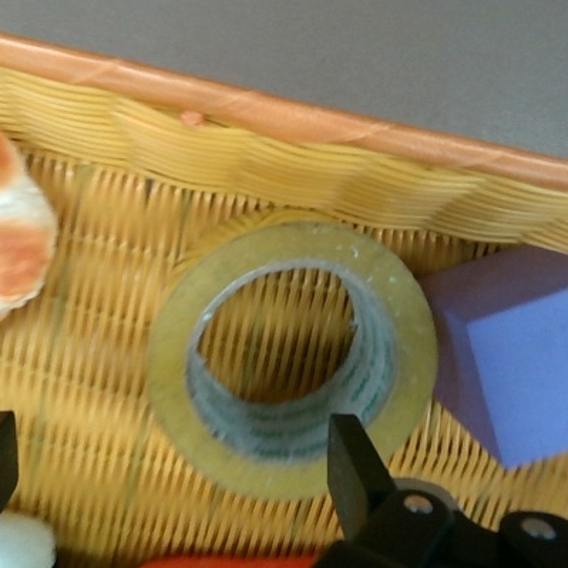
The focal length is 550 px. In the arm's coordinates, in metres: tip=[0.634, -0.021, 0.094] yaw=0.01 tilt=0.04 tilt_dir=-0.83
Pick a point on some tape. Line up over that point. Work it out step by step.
Tape: pixel (296, 355)
Spot straight below the gripper: (176, 389)
Error right in the picture ≈ 0.056 m
Error up in the picture ≈ -0.007 m (measured in the arm's xy plane; from this camera angle, the point appears above the landing spot)
Picture right, in the arm's axes = (cos(yaw), sin(yaw)) = (cos(0.01), sin(0.01)) = (1.000, 0.010)
Picture up, in the arm's axes = (-sin(yaw), cos(yaw)) = (-0.010, 1.000)
Move = error right × picture right + error up × picture up = 0.056 × (1.000, 0.010) + (-0.007) × (-0.010, 1.000) = (0.056, -0.006) m
New position = tip + move = (0.634, -0.021) + (0.056, -0.006) = (0.690, -0.027) m
Distance to move = √(0.056² + (-0.006)²) = 0.056 m
Lined up before moving (within 0.02 m)? 0.056 ≥ 0.02, so no
